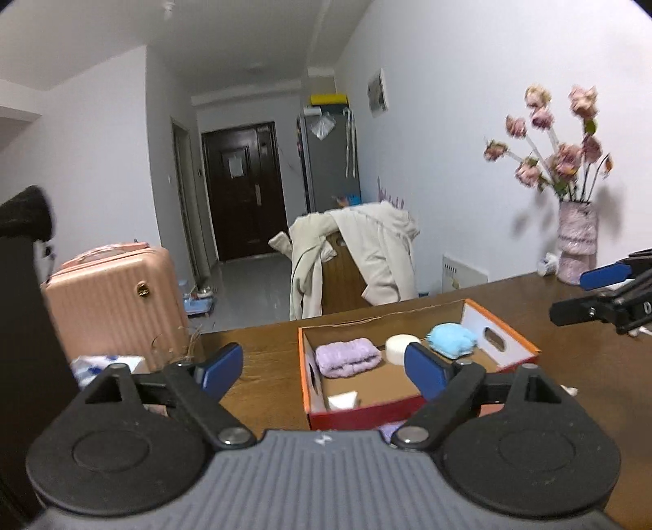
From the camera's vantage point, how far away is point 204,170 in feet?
14.178

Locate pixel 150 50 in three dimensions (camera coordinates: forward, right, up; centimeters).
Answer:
(200.6, -169.7, 215.6)

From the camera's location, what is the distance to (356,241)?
121.8 cm

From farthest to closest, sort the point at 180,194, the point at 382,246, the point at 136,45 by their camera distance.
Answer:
the point at 180,194 > the point at 136,45 > the point at 382,246

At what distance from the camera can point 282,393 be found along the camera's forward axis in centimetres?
45.8

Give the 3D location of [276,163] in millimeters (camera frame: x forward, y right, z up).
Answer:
(4506, -753, 1690)

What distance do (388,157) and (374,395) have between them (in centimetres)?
213.5

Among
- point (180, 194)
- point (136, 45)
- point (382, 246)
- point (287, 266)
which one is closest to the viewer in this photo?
point (382, 246)

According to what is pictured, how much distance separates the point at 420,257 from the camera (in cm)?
198.3

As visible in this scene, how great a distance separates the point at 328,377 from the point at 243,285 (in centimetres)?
317.5

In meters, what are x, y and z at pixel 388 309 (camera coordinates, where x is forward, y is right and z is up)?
(0.724, 0.154, -0.089)

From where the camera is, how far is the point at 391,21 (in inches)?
59.89

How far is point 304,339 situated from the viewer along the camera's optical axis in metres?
0.504

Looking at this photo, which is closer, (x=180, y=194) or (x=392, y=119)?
(x=392, y=119)

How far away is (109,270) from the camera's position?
44.0 cm

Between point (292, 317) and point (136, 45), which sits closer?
point (292, 317)

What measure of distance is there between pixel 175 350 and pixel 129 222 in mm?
2435

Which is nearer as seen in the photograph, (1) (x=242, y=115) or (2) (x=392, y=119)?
(2) (x=392, y=119)

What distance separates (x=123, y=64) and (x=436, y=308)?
3.225 metres

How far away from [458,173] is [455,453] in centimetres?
155.7

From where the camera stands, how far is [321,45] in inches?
102.92

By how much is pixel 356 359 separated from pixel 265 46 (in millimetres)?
3499

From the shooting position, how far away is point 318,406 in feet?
1.202
